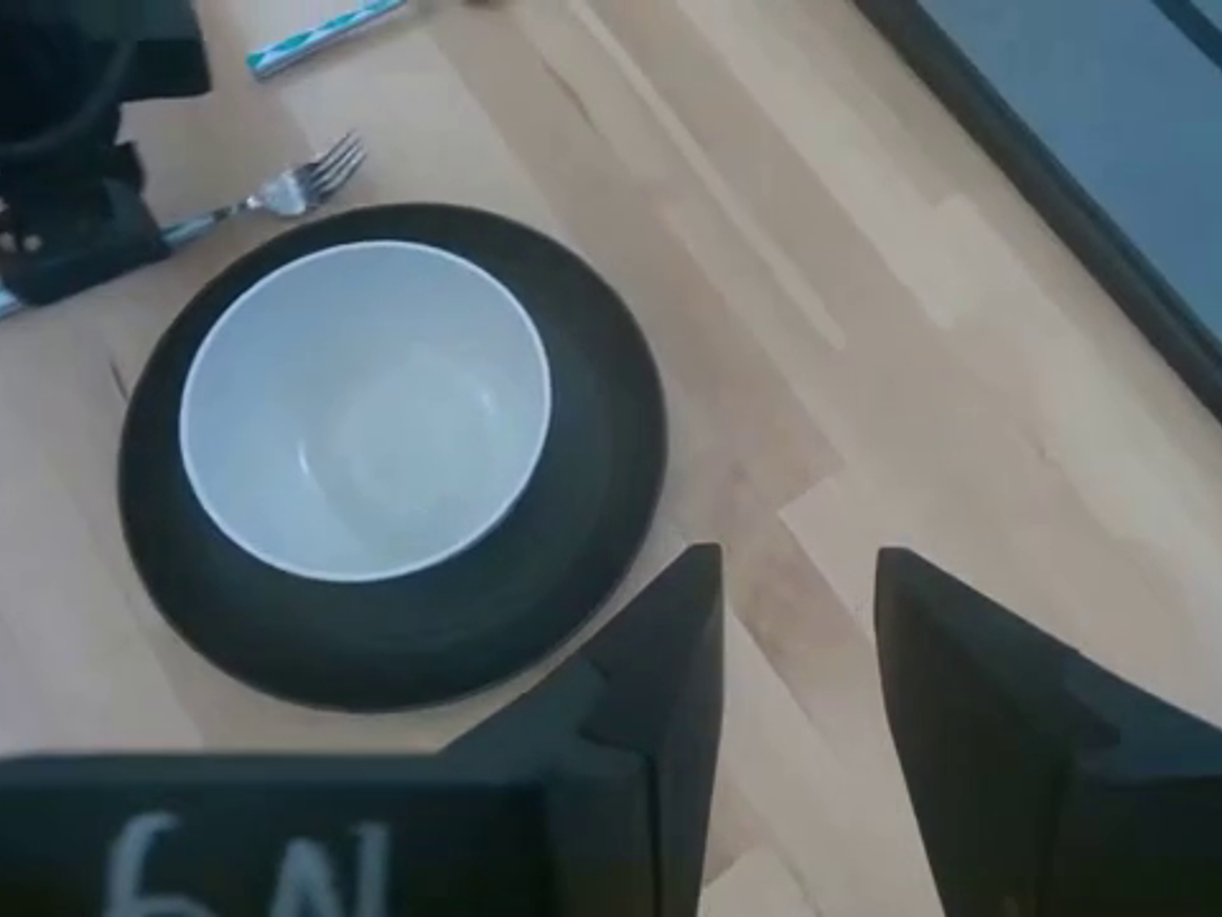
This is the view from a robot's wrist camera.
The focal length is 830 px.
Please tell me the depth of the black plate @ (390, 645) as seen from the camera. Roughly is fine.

36 centimeters

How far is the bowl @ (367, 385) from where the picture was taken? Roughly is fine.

40 centimeters

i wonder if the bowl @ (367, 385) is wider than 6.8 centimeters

Yes

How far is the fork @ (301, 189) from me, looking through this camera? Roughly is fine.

46 centimeters

